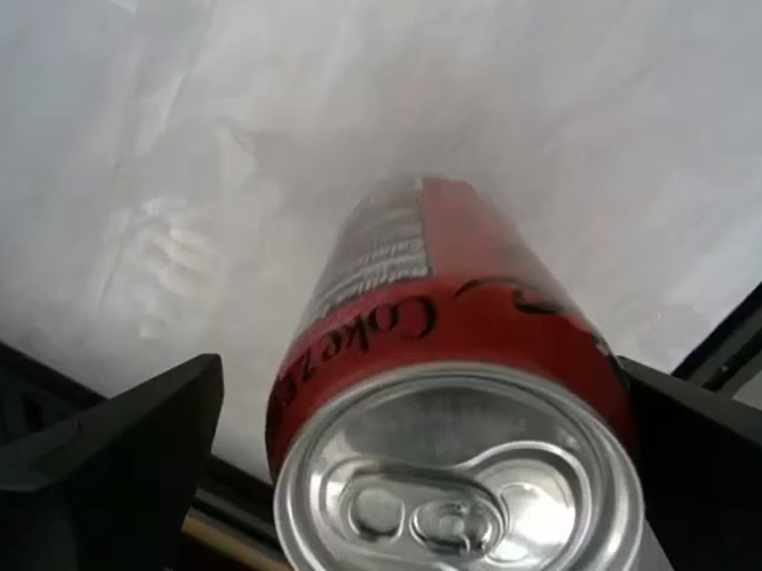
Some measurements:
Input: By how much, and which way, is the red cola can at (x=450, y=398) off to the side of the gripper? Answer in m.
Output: right: 0.005 m
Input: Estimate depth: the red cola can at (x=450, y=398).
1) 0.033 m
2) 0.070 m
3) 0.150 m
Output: 2
